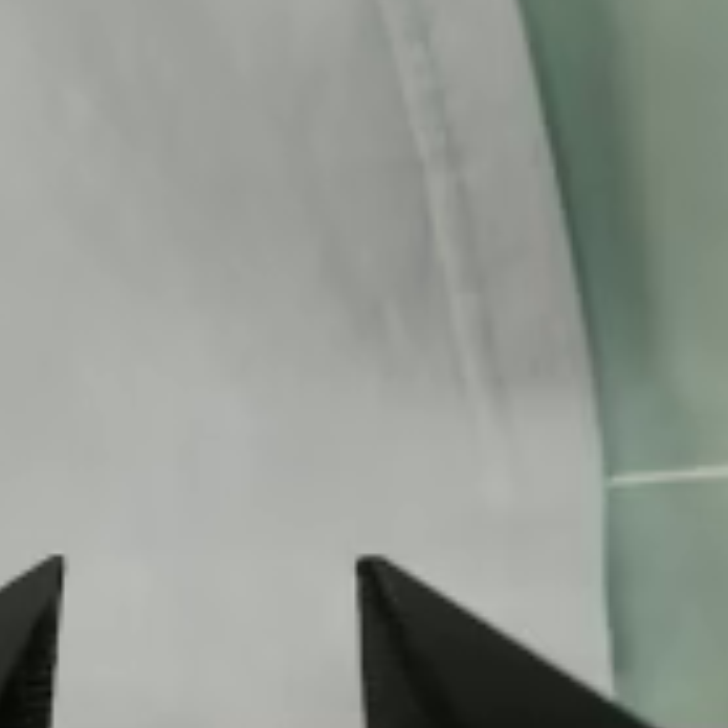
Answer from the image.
### Pick the farther one: point (x=54, y=453) or point (x=390, y=180). Answer in a sentence.
Point (x=54, y=453), it's more distant.

### Please tell me the depth of point (x=39, y=322) as seen from the camera. Answer in a sentence.
That's 25.8 cm.

### From where this photo was taken, how far away is point (x=65, y=468)? Answer in a sentence.
It's roughly 27.1 cm from the lens.

